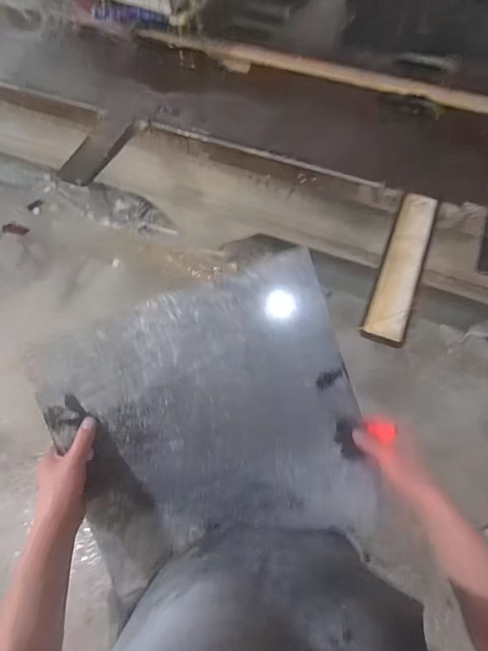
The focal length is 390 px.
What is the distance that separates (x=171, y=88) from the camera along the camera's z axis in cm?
120.5

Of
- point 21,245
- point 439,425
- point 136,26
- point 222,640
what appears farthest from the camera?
point 21,245

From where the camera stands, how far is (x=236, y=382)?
55.0cm

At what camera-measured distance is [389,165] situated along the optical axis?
3.611ft

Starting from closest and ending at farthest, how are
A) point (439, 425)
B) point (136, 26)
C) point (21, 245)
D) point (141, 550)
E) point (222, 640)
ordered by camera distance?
point (222, 640)
point (141, 550)
point (136, 26)
point (439, 425)
point (21, 245)

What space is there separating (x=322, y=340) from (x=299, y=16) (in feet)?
4.133

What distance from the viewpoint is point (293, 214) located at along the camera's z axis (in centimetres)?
134.2

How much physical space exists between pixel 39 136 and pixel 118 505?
4.824ft

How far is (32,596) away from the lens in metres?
0.404

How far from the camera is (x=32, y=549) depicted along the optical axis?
0.431m

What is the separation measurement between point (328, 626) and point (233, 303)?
1.215 ft

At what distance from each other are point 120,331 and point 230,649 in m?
0.385

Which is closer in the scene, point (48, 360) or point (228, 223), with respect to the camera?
point (48, 360)

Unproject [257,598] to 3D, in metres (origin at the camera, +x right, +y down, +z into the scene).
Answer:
(0.010, 0.208, 0.296)

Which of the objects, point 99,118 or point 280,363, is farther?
point 99,118

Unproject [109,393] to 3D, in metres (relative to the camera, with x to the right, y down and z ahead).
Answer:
(-0.184, 0.092, 0.532)

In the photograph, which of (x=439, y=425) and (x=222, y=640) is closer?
(x=222, y=640)

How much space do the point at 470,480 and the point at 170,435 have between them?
1274mm

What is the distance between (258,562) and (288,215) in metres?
1.179

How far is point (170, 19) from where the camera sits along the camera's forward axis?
1086 millimetres

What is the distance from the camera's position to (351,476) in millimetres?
579

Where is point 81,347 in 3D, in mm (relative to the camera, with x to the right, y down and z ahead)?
(-219, 30, 522)

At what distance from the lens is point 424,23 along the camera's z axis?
4.190ft
